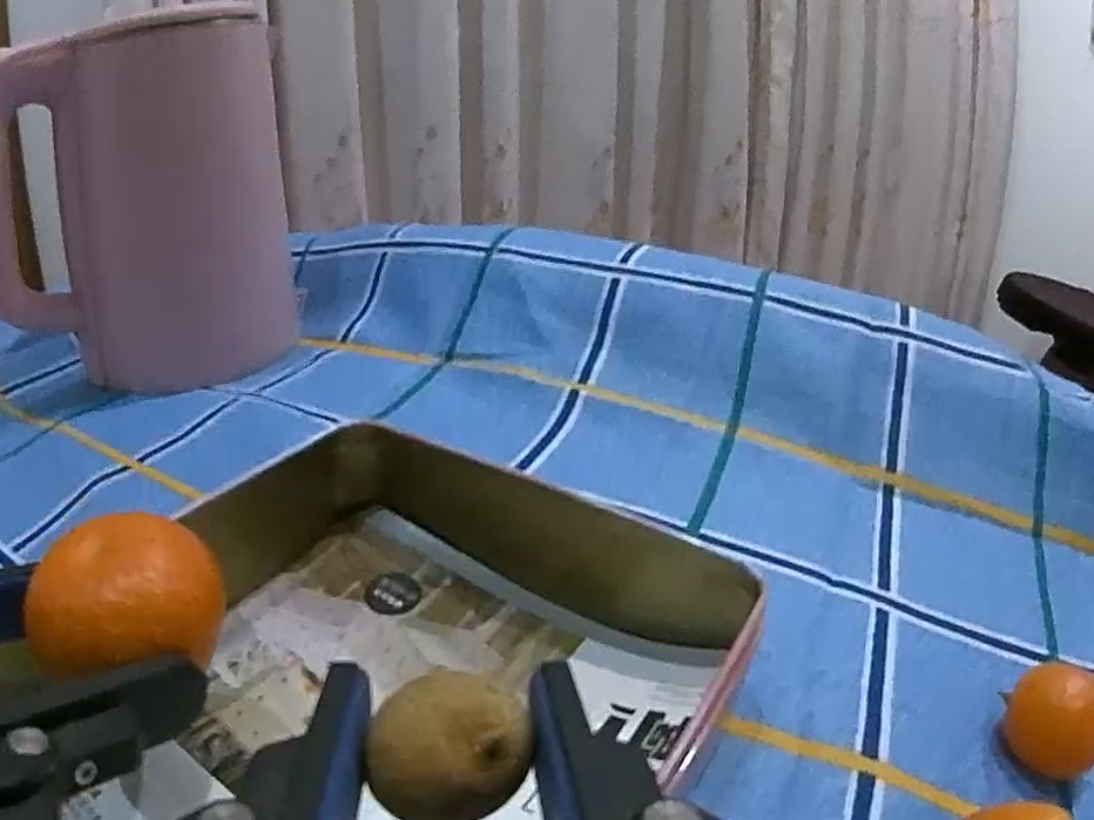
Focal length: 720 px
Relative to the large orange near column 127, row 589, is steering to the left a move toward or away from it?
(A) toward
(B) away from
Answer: A
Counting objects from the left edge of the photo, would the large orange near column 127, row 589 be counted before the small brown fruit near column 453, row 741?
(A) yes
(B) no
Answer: A
